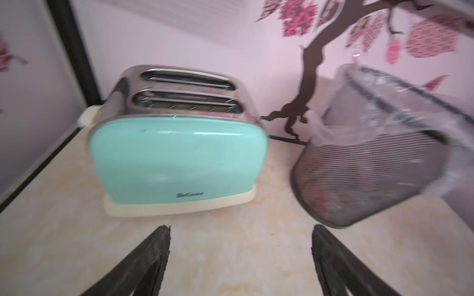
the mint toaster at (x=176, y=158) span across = 0.220 metres
